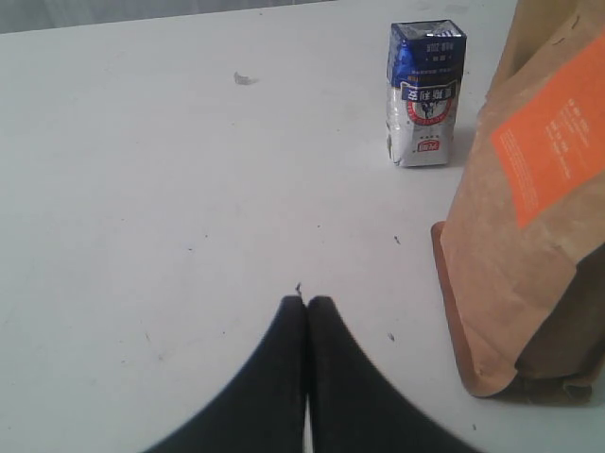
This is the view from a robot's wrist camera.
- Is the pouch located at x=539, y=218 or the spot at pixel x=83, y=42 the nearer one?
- In this photo, of the pouch located at x=539, y=218 and the spot at pixel x=83, y=42, the one closer to the camera is the pouch located at x=539, y=218.
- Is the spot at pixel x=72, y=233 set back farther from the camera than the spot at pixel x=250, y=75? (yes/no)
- no
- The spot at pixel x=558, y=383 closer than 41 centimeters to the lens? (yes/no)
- yes
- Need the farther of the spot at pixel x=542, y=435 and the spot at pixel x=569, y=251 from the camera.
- Of the spot at pixel x=542, y=435 and the spot at pixel x=569, y=251, the one sitting further away is the spot at pixel x=542, y=435.
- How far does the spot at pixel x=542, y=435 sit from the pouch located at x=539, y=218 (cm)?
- Measured point to point, the pouch located at x=539, y=218 and the spot at pixel x=542, y=435 are 10.7 centimeters apart.
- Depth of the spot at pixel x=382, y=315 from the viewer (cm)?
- The spot at pixel x=382, y=315 appears at a camera distance of 26.4 centimeters.
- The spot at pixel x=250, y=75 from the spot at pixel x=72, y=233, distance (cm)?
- The 3D distance between the spot at pixel x=250, y=75 and the spot at pixel x=72, y=233 comes to 26.5 centimeters.
